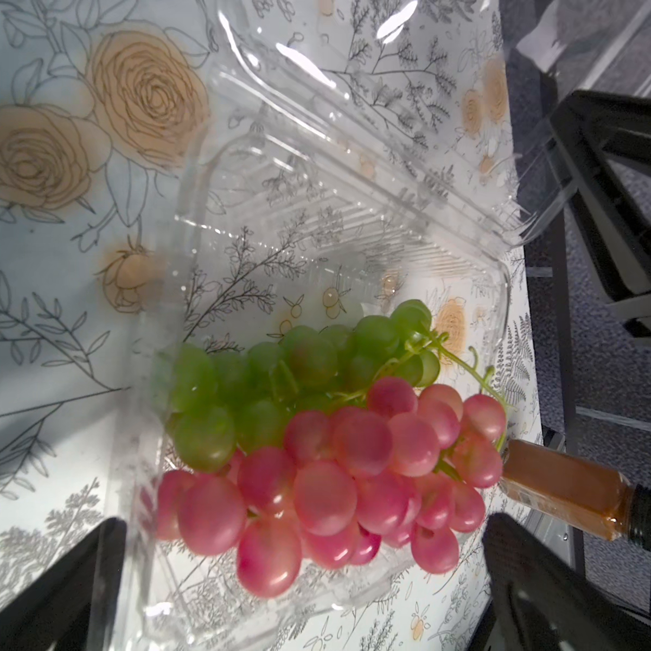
Question: Should a rope on the small bottle at 562,484 be pulled leftwards to centre it in the frame?
Answer: yes

Question: If a tag for the gripper must sit beside it facing the small bottle at 562,484, should it go on the gripper's right or left side?
Answer: right

